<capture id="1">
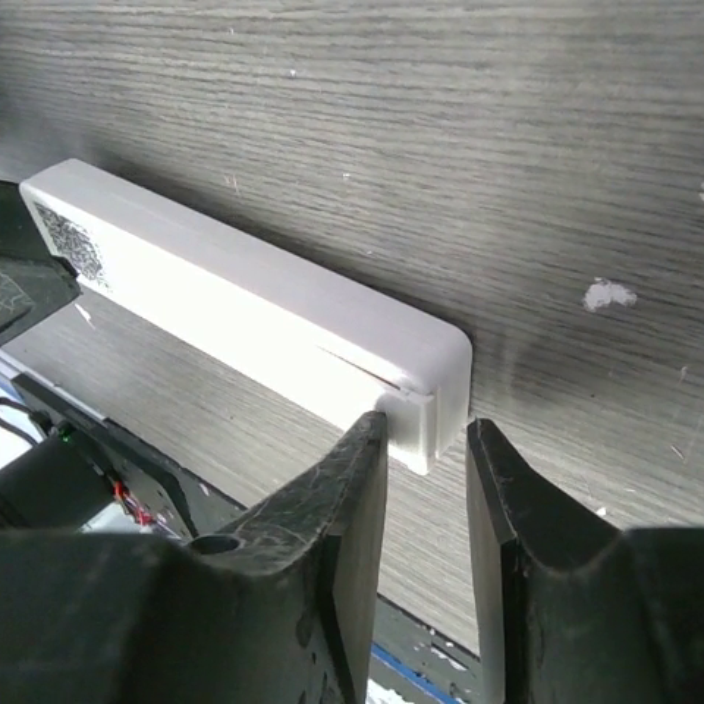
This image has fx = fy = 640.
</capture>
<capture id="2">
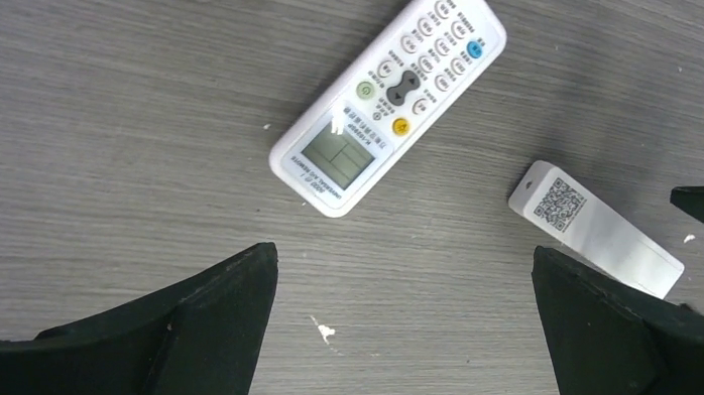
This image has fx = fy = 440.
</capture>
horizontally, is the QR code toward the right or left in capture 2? right
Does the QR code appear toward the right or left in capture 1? left
